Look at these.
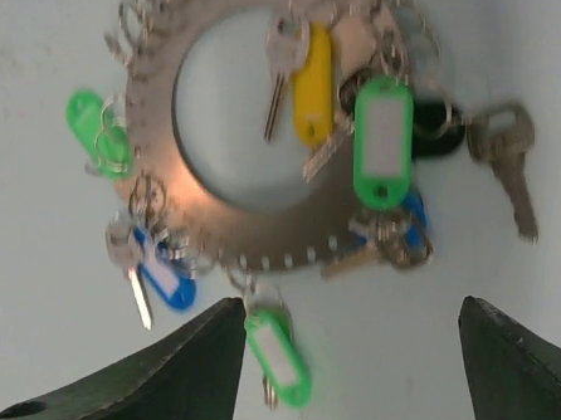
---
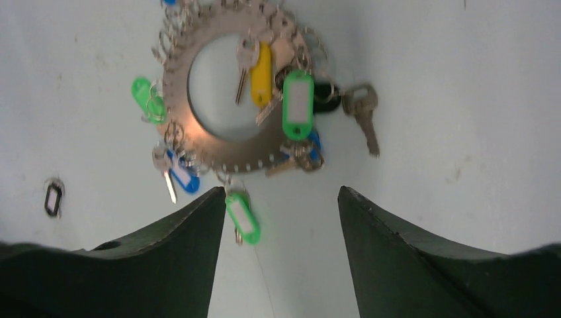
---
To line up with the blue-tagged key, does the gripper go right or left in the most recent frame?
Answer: left
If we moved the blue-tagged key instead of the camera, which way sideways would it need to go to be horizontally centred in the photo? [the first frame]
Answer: right
